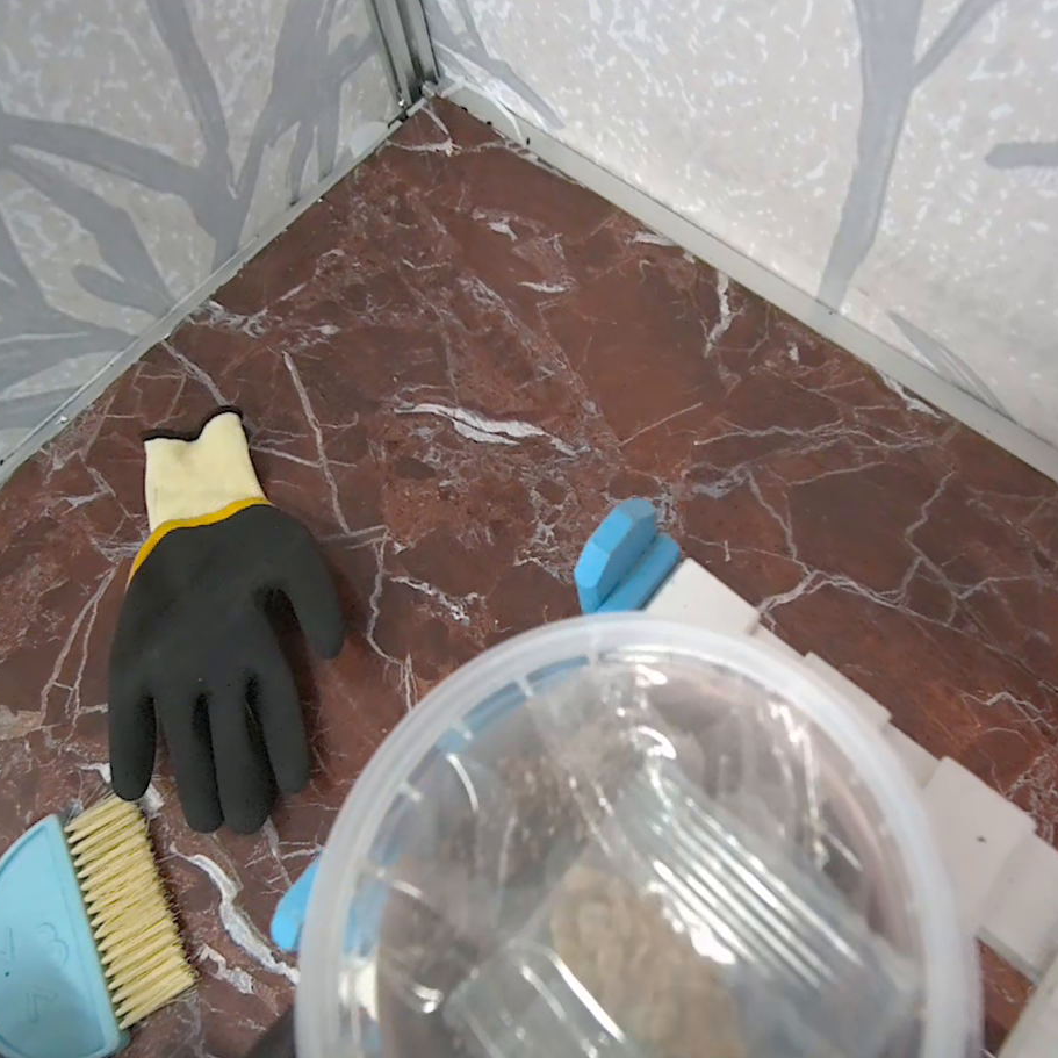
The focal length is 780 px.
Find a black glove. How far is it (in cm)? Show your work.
Location: (198, 663)
Edges: (184, 813), (263, 500)
Size in pixels = sqrt((263 - 184)^2 + (813 - 500)^2) = 323 px
Actual size ≈ 17.1 cm
Distance from the camera = focal length * actual size / size in pixels = 780 * 17.1 / 323 = 41.3 cm
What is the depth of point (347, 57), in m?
0.60
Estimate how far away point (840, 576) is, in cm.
46.0
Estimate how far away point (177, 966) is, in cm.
39.4
